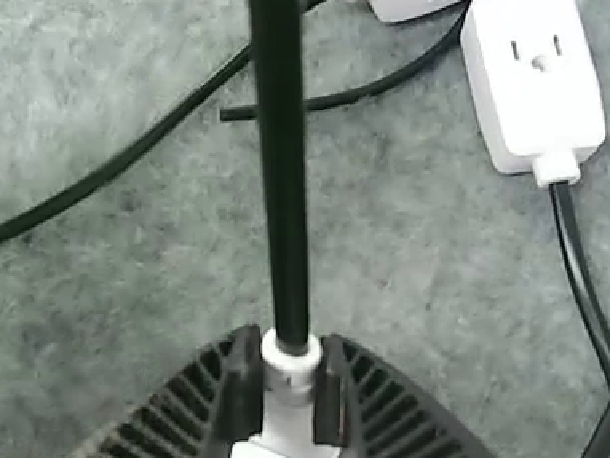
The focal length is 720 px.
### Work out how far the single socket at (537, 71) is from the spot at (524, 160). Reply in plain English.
Roughly 2.5 cm in a straight line.

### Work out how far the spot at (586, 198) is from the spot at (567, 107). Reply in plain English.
Roughly 3.1 cm in a straight line.

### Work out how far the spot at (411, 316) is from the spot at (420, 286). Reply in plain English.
Roughly 1.0 cm in a straight line.

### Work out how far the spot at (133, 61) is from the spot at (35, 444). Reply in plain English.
Roughly 11.8 cm in a straight line.

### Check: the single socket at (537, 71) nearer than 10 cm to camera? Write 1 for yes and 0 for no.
0

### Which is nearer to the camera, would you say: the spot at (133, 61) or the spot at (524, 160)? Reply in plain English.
The spot at (524, 160) is in front.

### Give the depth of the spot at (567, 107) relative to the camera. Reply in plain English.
About 20.0 cm.

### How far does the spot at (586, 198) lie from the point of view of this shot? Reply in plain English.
Depth: 21.6 cm.

